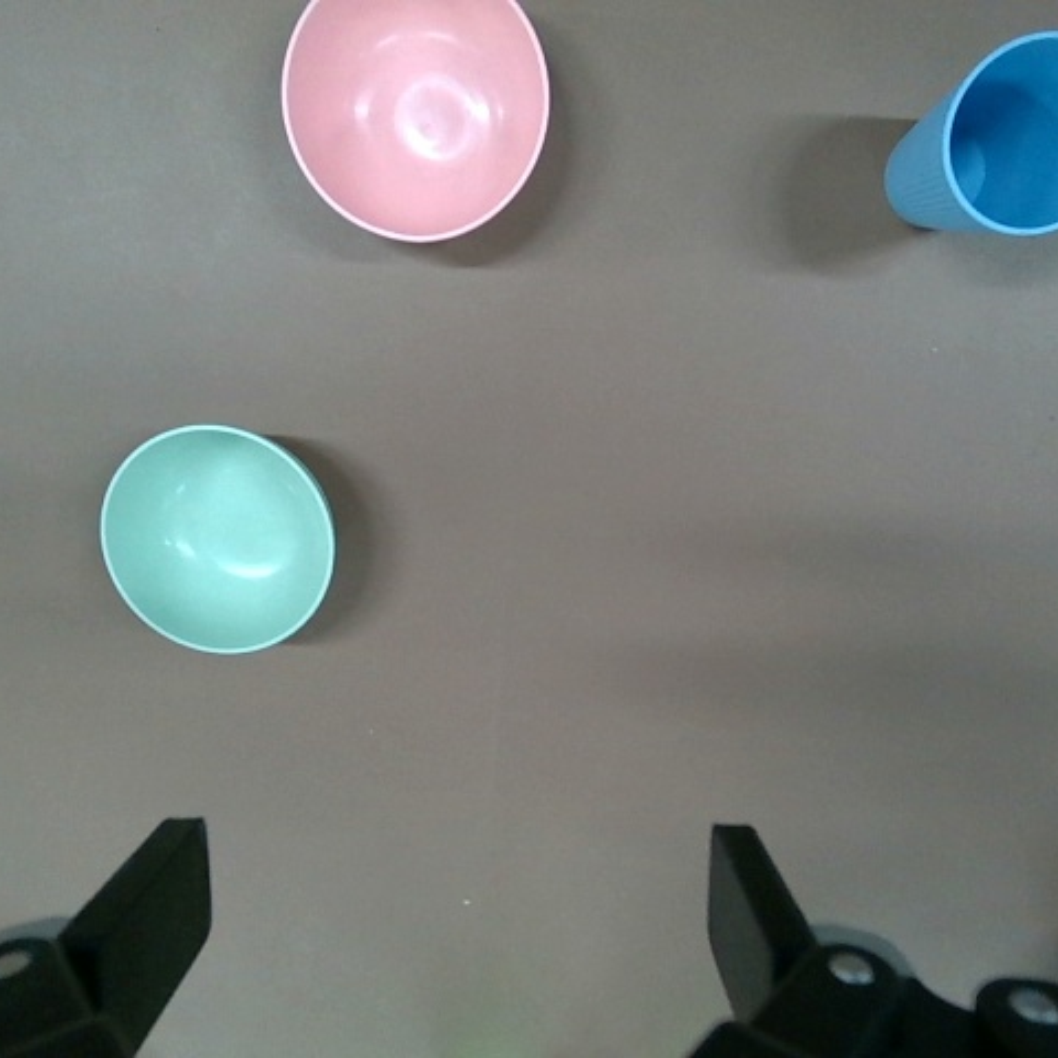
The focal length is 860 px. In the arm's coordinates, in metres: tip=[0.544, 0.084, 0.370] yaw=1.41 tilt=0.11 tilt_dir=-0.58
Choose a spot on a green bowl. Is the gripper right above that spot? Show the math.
Green bowl: pixel (217, 523)
Where the gripper would land: (526, 499)
Error right in the image ≈ -0.195 m
Error up in the image ≈ -0.012 m
Image right, in the arm's axes = (cos(yaw), sin(yaw)) = (cos(1.41), sin(1.41)) = (0.160, 0.987)
Image up, in the arm's axes = (-sin(yaw), cos(yaw)) = (-0.987, 0.160)
Move = error right × image right + error up × image up = -0.195 × (0.160, 0.987) + (-0.012) × (-0.987, 0.160) = (-0.019, -0.194) m
Goal = tip + move = (0.544, 0.084) + (-0.019, -0.194) = (0.525, -0.110) m
Distance to move = √((-0.019)² + (-0.194)²) = 0.195 m
Lined up (within 0.02 m)? 0.195 ≥ 0.02, so no
